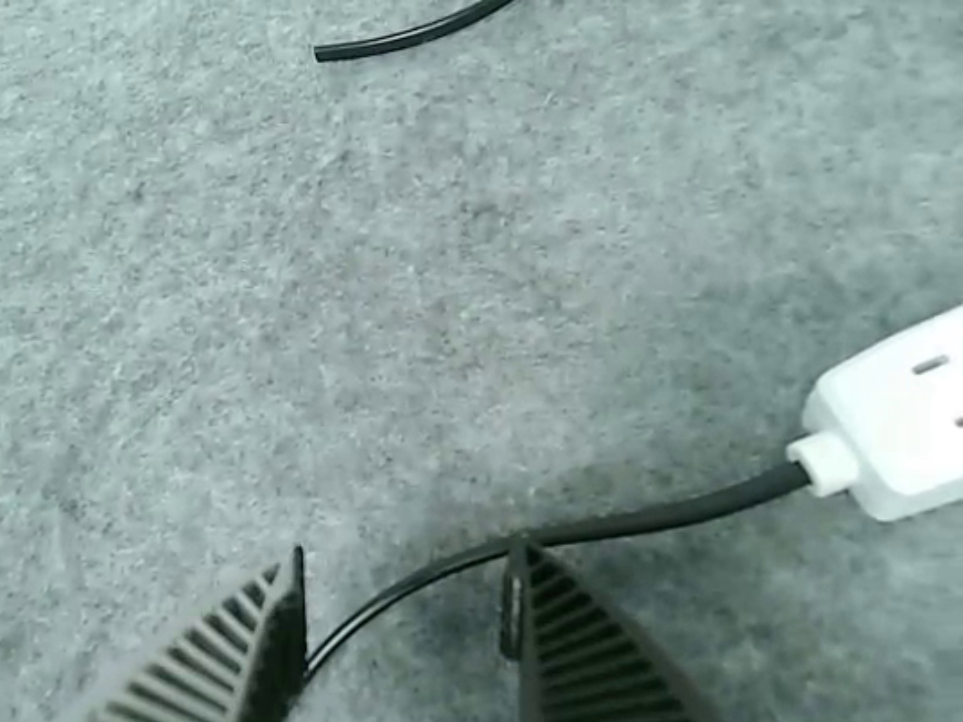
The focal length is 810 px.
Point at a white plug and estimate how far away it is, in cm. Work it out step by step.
Location: (884, 411)
Opposite edges: (875, 346), (875, 516)
Span in the image = 516 - 346 = 170 px
Physical span ≈ 3.1 cm
Depth = focal length · physical span / span in the image = 810 · 3.1 / 170 = 14.8 cm
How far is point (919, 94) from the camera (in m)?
0.19
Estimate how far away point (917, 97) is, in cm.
19.3
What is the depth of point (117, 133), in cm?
26.0
